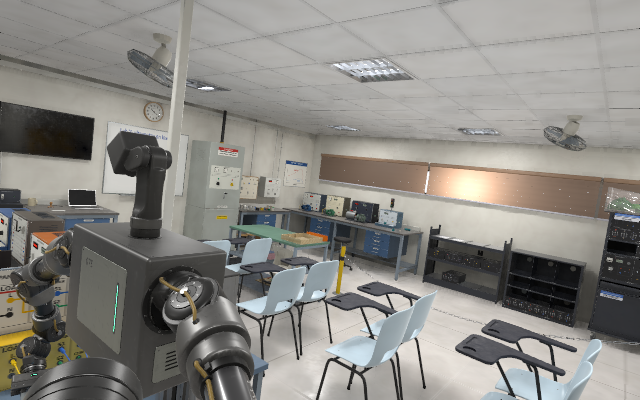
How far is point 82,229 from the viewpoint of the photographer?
84.7 cm

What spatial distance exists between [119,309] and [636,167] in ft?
21.466

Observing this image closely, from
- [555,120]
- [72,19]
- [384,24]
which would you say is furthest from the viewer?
[555,120]

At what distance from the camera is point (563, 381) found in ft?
11.734

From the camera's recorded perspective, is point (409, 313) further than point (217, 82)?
No

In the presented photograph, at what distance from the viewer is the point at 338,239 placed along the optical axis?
665.6cm

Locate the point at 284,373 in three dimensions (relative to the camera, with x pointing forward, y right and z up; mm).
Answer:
(3093, -292, -1425)

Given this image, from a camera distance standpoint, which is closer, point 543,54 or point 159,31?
point 543,54

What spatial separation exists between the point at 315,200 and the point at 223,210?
244.3 cm

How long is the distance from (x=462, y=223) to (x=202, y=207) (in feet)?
14.630

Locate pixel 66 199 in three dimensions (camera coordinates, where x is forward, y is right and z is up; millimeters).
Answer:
(4996, -3363, 7)

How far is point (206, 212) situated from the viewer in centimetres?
610.7

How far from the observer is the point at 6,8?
8.891 ft

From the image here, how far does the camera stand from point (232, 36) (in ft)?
8.844

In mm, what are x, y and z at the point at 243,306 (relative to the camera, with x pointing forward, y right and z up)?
(3187, -647, -901)

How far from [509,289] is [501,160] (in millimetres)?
2090

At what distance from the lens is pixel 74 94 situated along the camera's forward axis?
494.7 cm

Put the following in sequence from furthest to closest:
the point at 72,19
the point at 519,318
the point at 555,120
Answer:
the point at 519,318, the point at 555,120, the point at 72,19

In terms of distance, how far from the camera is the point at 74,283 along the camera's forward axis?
0.867m

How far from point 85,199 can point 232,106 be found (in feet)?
8.236

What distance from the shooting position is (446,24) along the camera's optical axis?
205.4 cm

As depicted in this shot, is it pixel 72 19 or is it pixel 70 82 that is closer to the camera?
pixel 72 19

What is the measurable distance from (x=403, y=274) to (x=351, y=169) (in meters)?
2.457
